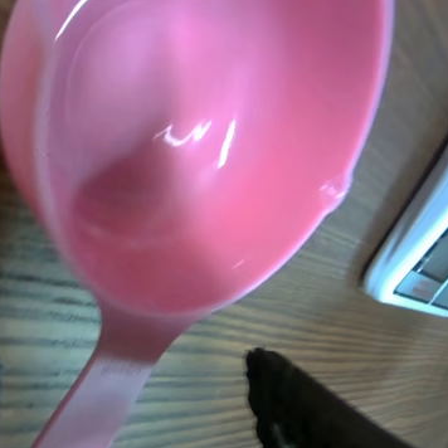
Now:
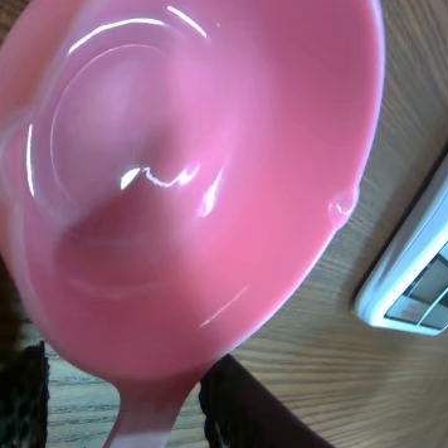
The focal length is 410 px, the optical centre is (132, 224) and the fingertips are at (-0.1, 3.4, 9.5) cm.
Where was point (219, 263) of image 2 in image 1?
[225, 224]
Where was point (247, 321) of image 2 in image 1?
[249, 277]
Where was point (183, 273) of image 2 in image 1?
[193, 229]
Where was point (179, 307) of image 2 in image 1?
[189, 260]
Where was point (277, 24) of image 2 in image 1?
out of view
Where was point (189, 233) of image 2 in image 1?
[199, 192]
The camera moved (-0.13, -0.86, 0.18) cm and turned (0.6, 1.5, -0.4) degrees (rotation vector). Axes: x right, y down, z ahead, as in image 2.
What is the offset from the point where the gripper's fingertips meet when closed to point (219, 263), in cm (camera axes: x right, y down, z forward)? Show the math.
Match in image 1: (225, 224)
Lens distortion: small
With the camera's turn undone = (225, 224) rotated by (-0.6, -1.5, 0.4) degrees = (214, 229)
Disparity in y = 229 - 263 = -34 px
Pixels from centre = 229 - 224 = 5 px
Depth = (focal length * move down - pixels from centre * move ahead) / disparity = (410 * (-0.86) - 5 * 0.18) / (-34) = (-352.6 - 0.9) / (-34) = -353.5 / (-34) = 10.4 cm
Right of the camera = (x - centre x) * depth / focal length = (219 - 132) * 10.4 / 410 = 2.2 cm
Down from the camera = (y - centre y) * depth / focal length = (263 - 224) * 10.4 / 410 = 1.0 cm
From the fingertips = (right, down, depth) - fingertips = (2.2, 1.0, 10.4) - (-0.1, 3.4, 9.5) = (2.3, -2.4, 0.9) cm
Would the fingertips close on that exact spot? no
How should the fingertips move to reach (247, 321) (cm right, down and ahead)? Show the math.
Match in image 1: (249, 277)
Lens distortion: small
With the camera's turn undone = (249, 277) rotated by (-0.6, -1.5, 0.4) degrees = (237, 282)
Disparity in y = 282 - 321 = -39 px
Pixels from centre = 282 - 224 = 58 px
Depth = (focal length * move down - pixels from centre * move ahead) / disparity = (410 * (-0.86) - 58 * 0.18) / (-39) = (-352.6 - 10.44) / (-39) = -363.04 / (-39) = 9.3 cm
Right of the camera = (x - centre x) * depth / focal length = (247 - 132) * 9.3 / 410 = 2.6 cm
Down from the camera = (y - centre y) * depth / focal length = (321 - 224) * 9.3 / 410 = 2.2 cm
From the fingertips = (right, down, depth) - fingertips = (2.6, 2.2, 9.3) - (-0.1, 3.4, 9.5) = (2.7, -1.2, -0.2) cm
Would the fingertips close on that exact spot? maybe
